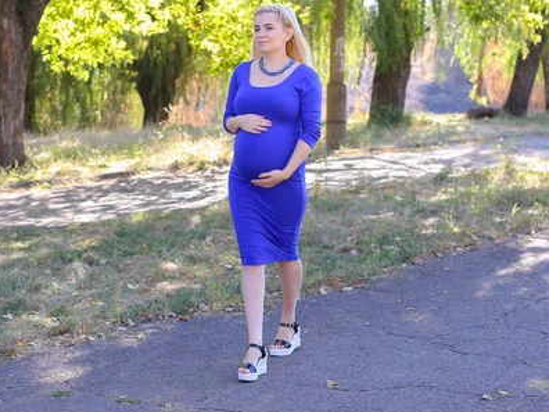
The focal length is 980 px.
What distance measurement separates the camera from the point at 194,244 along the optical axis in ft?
29.0

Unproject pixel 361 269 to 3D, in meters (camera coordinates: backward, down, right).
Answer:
(-7.90, 0.51, 0.70)

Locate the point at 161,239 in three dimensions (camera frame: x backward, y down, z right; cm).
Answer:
(-906, 31, -105)

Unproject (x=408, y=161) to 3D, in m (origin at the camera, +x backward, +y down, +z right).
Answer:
(-15.61, -0.71, 2.13)

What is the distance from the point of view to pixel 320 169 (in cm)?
1419

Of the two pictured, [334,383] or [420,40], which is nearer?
[334,383]

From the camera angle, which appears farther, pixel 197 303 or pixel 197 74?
pixel 197 74

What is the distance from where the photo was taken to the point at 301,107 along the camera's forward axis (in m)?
5.47

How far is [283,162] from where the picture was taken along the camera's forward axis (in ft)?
17.9

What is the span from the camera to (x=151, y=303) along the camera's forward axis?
689 cm

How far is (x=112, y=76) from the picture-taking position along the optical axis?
26235 mm

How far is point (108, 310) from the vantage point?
668cm

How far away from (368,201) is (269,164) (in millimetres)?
5656

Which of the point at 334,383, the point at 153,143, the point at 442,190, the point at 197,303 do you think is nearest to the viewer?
the point at 334,383

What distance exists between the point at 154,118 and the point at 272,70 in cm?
2055

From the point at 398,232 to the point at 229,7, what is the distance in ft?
28.4

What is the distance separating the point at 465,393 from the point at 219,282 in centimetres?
283

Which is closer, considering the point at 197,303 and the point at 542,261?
the point at 197,303

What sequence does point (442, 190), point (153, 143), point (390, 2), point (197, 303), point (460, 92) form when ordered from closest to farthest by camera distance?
point (197, 303) < point (442, 190) < point (153, 143) < point (390, 2) < point (460, 92)

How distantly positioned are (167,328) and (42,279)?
1.52 m

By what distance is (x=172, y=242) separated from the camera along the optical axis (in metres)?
8.96

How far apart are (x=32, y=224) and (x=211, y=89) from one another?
56.5ft

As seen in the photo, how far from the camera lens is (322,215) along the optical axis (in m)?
10.2
